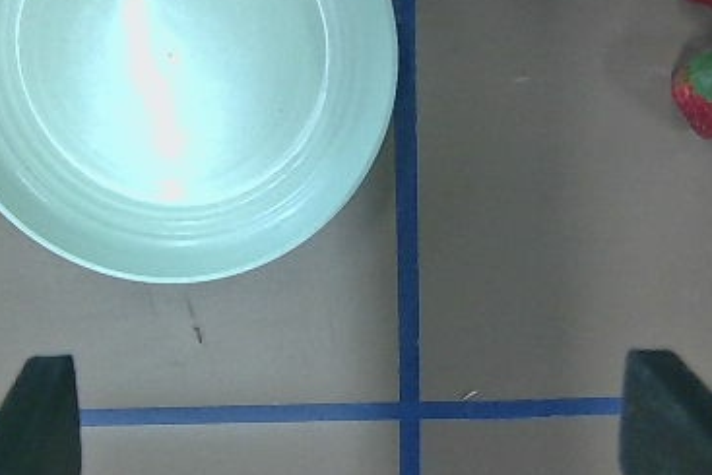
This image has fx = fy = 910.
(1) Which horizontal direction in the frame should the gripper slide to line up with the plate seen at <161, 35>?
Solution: Left
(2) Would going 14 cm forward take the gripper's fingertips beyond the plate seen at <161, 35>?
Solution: No
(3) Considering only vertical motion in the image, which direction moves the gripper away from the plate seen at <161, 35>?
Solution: Down
